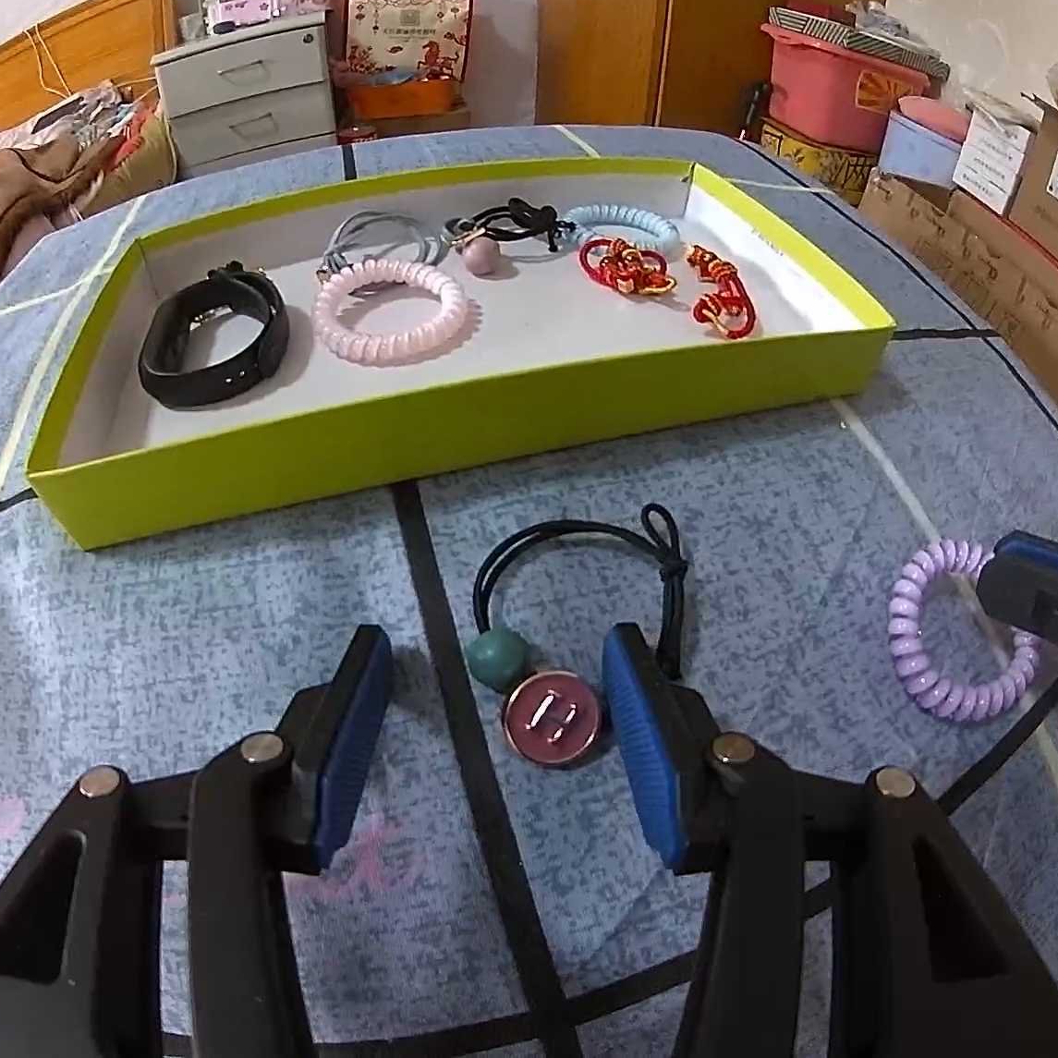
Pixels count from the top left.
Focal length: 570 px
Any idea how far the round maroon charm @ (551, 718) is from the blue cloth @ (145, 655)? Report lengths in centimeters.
about 9.9 cm

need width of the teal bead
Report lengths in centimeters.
about 1.3 cm

